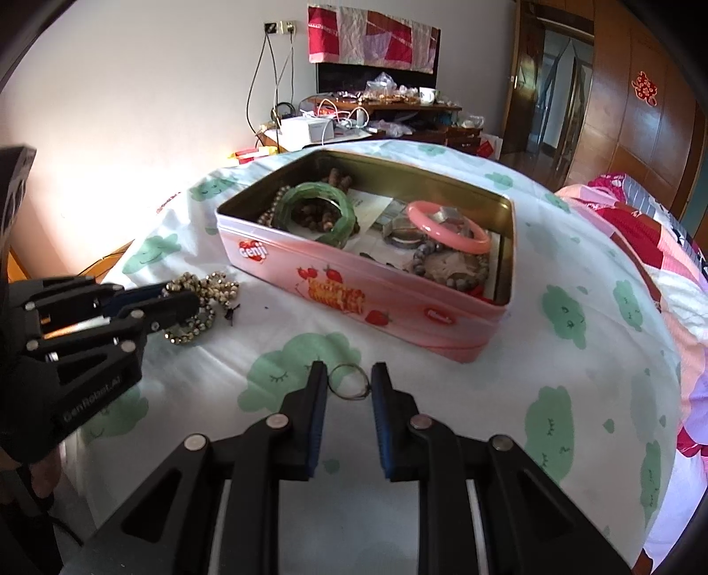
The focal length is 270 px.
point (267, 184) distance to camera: 210 mm
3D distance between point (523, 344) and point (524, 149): 4106 mm
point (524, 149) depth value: 2724 mm
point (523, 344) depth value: 150 mm
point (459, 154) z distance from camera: 366 mm
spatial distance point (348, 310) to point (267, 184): 134 mm
